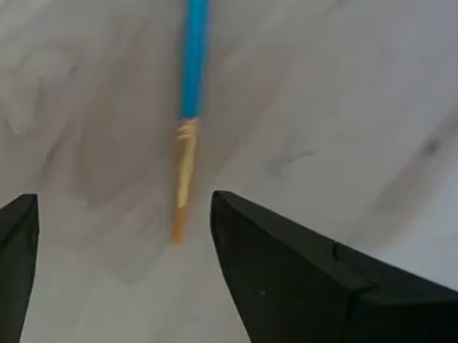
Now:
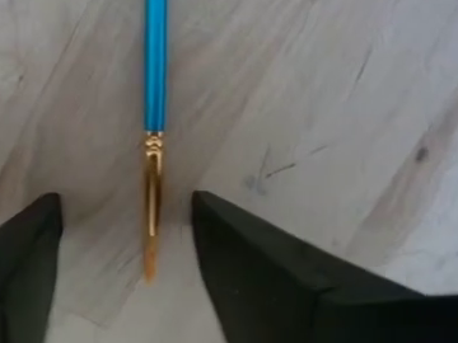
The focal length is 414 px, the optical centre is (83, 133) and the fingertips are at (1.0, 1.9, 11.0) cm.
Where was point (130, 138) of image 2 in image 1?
[168, 121]
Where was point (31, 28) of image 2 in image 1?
[86, 23]
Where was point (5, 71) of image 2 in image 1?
[62, 59]
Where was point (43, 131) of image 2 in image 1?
[92, 112]
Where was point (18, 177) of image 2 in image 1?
[69, 149]
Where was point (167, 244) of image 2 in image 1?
[194, 214]
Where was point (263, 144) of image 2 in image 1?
[285, 133]
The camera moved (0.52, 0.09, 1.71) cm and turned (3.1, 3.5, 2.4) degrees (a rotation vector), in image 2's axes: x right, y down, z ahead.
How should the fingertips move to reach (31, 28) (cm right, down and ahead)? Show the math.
In image 1: (86, 23)
Lens distortion: small
Without the rotation = (86, 23) rotated by (-3.1, -3.5, -2.4) degrees = (57, 47)
Shift in x = 57 − 31 = 26 px
Pixels from centre = 57 − 83 = -26 px
Depth = (focal length × move right − pixels from centre × move ahead) / shift = (414 × 0.52 − (-26) × 1.71) / 26 = (215.28 − (-44.46)) / 26 = 259.74 / 26 = 10.0 cm
Right of the camera = (x − centre x) × depth / focal length = (31 − 83) × 10.0 / 414 = -1.3 cm
Down from the camera = (y − centre y) × depth / focal length = (28 − 133) × 10.0 / 414 = -2.5 cm
From the fingertips = (right, down, depth) − fingertips = (-1.3, -2.5, 10.0) − (1.0, 1.9, 11.0) = (-2.3, -4.4, -1.0) cm
Between the fingers? no
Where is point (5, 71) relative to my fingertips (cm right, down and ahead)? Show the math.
In image 1: (62, 59)
Lens distortion: small
Without the rotation = (62, 59) rotated by (-3.1, -3.5, -2.4) degrees = (34, 83)
Shift in x = 34 − 5 = 29 px
Pixels from centre = 34 − 83 = -49 px
Depth = (focal length × move right − pixels from centre × move ahead) / shift = (414 × 0.52 − (-49) × 1.71) / 29 = (215.28 − (-83.79)) / 29 = 299.07 / 29 = 10.3 cm
Right of the camera = (x − centre x) × depth / focal length = (5 − 83) × 10.3 / 414 = -1.9 cm
Down from the camera = (y − centre y) × depth / focal length = (71 − 133) × 10.3 / 414 = -1.5 cm
From the fingertips = (right, down, depth) − fingertips = (-1.9, -1.5, 10.3) − (1.0, 1.9, 11.0) = (-2.9, -3.4, -0.7) cm
Between the fingers? no
